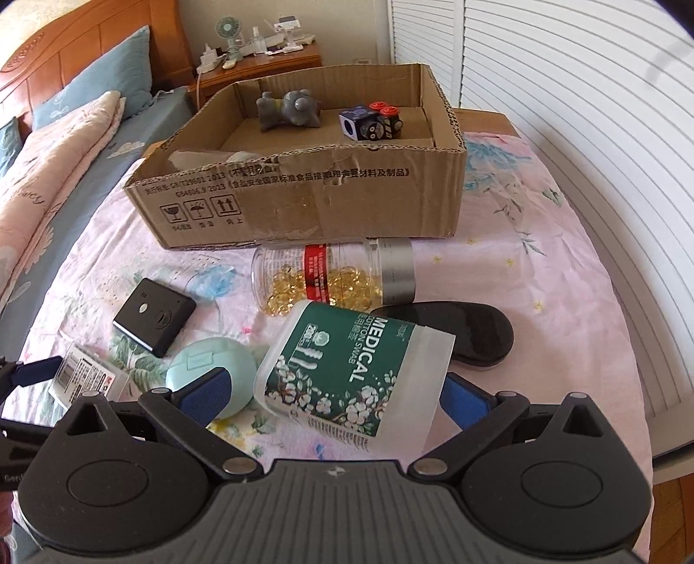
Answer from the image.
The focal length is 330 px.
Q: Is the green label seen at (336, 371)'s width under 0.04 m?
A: Nope
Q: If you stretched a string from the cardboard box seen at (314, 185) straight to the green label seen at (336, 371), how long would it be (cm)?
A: The distance of the cardboard box seen at (314, 185) from the green label seen at (336, 371) is about 11.9 cm.
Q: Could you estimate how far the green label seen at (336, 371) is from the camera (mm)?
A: The depth of the green label seen at (336, 371) is 140 mm.
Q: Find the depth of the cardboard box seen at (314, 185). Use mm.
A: The distance from the camera to the cardboard box seen at (314, 185) is 197 mm.
